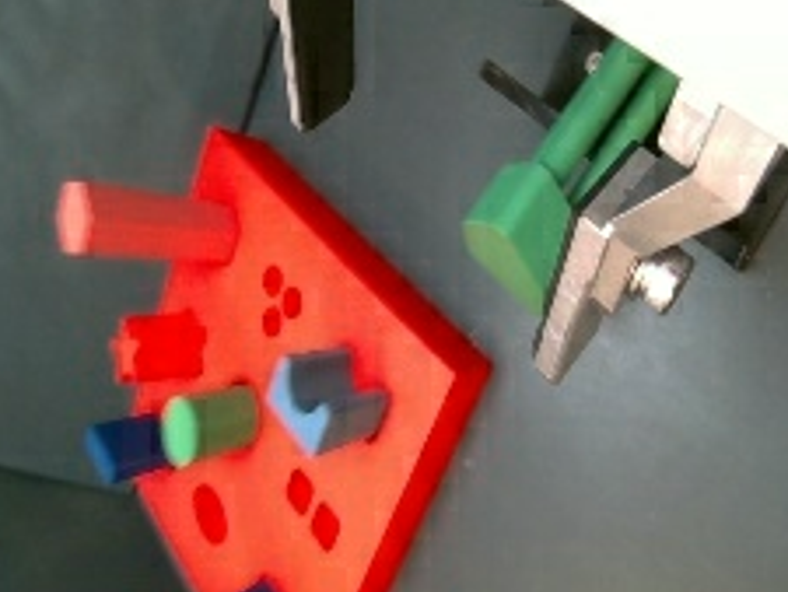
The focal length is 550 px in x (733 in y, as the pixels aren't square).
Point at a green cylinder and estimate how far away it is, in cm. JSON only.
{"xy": [201, 425], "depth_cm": 32.8}
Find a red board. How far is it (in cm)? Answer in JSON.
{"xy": [334, 530], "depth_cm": 35.1}
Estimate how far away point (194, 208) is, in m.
0.349
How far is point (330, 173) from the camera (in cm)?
39.0
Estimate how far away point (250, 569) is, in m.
0.375
